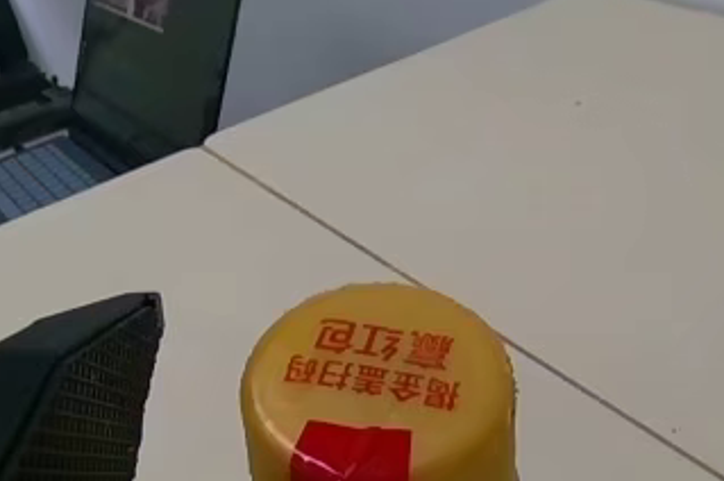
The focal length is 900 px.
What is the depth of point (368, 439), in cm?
8.5
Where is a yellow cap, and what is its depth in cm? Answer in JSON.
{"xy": [377, 389], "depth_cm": 8.9}
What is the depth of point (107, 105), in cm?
87.0
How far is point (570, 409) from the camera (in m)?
0.328
